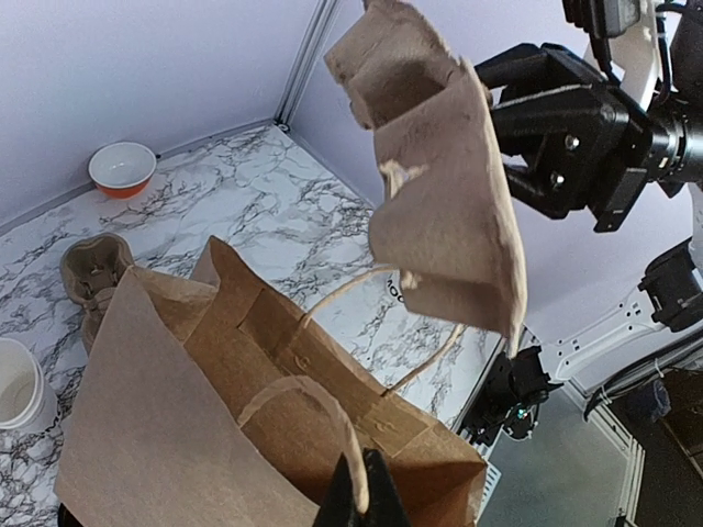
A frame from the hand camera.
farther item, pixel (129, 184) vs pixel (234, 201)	Pixel (234, 201)
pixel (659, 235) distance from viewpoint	50.9 centimeters
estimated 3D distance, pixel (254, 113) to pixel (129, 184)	39.5 centimeters
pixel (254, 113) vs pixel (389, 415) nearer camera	Pixel (389, 415)
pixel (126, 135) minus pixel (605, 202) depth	40.1 centimeters
